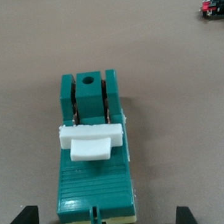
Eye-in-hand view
To point right at the switch at column 94, row 164, I need to shift 0.7 cm left and 4.2 cm up.
The range from the camera to the switch at column 94, row 164 is 14.7 cm.
